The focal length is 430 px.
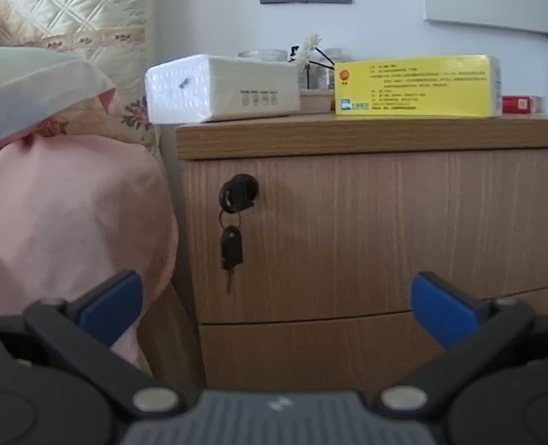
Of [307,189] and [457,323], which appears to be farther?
[307,189]

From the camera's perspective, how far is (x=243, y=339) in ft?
1.198

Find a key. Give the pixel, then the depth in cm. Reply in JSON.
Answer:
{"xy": [231, 248], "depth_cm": 31.2}

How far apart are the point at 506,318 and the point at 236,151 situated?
0.253 m

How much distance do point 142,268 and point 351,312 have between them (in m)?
0.213

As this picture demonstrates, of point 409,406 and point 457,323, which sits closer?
point 409,406

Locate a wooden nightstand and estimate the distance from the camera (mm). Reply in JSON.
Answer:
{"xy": [390, 231], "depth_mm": 341}

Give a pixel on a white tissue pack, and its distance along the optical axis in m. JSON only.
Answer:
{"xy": [224, 88], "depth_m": 0.346}

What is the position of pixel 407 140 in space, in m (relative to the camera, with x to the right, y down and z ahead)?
(0.104, -0.062, 0.311)

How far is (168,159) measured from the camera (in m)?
0.744

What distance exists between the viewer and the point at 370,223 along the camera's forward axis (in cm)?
33.9

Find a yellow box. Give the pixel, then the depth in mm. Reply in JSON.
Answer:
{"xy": [418, 85], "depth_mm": 342}

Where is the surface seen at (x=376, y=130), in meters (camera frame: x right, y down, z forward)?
(0.078, -0.069, 0.308)

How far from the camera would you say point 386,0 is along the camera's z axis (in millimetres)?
699

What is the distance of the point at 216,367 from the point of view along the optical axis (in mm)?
374

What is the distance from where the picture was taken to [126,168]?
1.465 ft

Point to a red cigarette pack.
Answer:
[522,104]

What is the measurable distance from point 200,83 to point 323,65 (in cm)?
38.4

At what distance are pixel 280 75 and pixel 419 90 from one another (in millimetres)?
142

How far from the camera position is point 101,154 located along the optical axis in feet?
1.429

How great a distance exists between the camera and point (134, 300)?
131 mm

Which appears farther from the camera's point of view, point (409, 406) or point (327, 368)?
point (327, 368)
